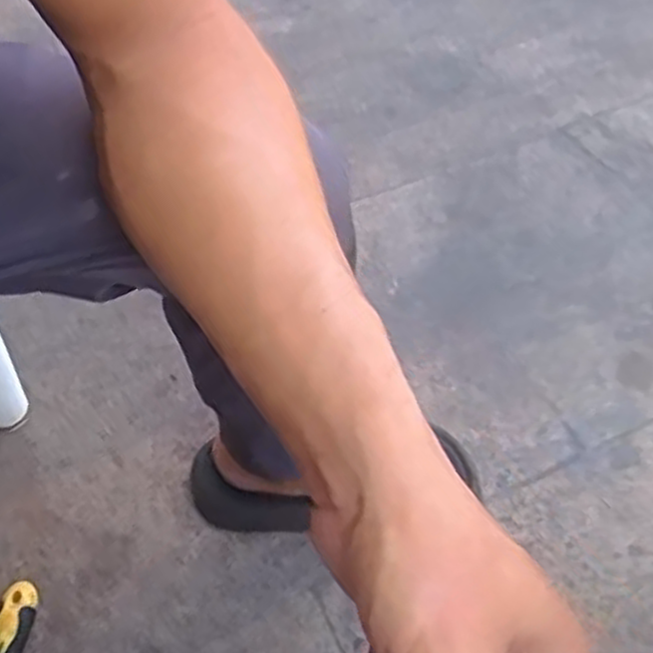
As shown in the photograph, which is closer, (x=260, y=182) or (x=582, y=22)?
(x=260, y=182)

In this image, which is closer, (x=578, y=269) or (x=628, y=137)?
(x=578, y=269)

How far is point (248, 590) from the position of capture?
0.708 meters

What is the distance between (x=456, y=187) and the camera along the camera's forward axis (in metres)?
1.032

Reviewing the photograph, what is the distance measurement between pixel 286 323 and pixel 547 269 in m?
0.729

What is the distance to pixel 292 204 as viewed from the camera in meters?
0.296

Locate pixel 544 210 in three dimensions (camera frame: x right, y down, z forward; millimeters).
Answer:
(274, -150, 1004)

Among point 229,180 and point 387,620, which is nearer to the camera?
point 387,620

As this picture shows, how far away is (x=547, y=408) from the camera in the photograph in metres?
0.864

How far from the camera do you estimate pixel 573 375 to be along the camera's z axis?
34.44 inches

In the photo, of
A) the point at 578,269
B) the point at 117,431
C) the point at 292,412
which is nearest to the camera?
the point at 292,412

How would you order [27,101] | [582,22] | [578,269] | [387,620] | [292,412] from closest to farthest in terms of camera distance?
[387,620], [292,412], [27,101], [578,269], [582,22]

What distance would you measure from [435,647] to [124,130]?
0.217 metres

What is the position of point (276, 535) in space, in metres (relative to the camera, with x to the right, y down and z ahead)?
(-0.048, 0.187, 0.734)

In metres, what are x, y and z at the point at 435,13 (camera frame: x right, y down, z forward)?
(0.178, -0.510, 1.224)

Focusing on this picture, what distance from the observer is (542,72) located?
1160 millimetres

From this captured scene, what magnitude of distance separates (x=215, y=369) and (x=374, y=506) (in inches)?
10.85

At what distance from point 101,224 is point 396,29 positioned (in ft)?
3.094

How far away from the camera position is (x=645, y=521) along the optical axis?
777 mm

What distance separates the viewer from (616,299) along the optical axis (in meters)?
0.933

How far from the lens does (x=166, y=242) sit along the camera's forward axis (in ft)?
1.005

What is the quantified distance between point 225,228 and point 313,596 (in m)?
0.491

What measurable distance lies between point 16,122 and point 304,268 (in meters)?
0.202
